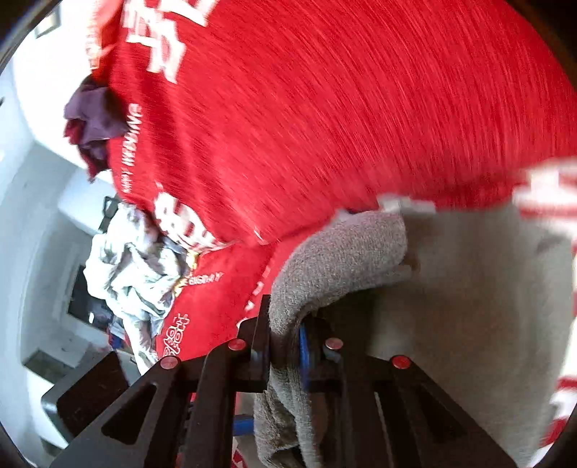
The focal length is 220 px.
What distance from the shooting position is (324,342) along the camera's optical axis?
7.8 centimetres

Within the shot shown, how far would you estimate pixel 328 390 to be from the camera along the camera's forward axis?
6.4 cm

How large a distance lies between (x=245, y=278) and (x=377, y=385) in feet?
1.435

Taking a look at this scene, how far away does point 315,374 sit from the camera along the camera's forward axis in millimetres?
65

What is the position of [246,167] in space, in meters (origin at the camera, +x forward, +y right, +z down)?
(0.267, -0.050, -0.100)

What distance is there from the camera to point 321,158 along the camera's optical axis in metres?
0.195

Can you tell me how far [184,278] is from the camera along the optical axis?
767mm

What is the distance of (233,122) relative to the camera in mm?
220

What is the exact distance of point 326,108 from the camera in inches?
6.01

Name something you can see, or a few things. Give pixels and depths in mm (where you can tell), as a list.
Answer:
- grey garment [343,252]: 84 mm
- red cloth [324,107]: 153 mm
- dark purple cloth [94,119]

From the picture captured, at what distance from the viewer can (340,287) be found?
3.35 inches

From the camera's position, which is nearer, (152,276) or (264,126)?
(264,126)

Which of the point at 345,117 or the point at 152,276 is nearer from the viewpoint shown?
the point at 345,117

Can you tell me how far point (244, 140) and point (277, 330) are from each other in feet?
0.709

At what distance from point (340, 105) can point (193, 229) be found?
511 mm

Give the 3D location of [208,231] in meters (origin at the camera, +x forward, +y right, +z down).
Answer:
(0.518, -0.187, -0.035)

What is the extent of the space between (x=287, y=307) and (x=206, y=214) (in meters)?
0.401

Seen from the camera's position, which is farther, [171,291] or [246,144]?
[171,291]
